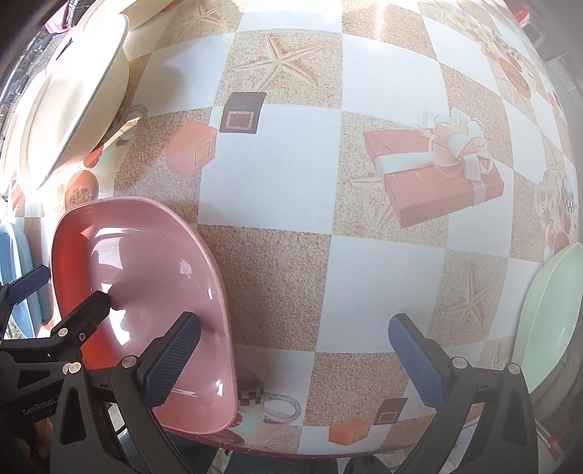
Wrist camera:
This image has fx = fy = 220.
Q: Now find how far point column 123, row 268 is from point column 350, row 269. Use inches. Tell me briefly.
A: 6.4 in
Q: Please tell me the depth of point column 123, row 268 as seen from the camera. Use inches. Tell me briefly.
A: Roughly 5.4 in from the viewpoint.
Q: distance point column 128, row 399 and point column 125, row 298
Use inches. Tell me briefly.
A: Somewhere around 4.9 in.
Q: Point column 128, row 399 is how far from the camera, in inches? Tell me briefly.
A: Roughly 1.8 in.
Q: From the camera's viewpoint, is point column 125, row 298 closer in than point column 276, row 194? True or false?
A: false
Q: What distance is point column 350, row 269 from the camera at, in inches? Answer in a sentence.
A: The camera is 4.9 in from point column 350, row 269.
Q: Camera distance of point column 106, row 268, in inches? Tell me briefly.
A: Around 5.4 in.
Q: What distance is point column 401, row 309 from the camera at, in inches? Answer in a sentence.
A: The depth is 4.9 in.
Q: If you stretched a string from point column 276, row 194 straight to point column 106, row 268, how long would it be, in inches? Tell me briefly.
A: Just about 5.9 in.
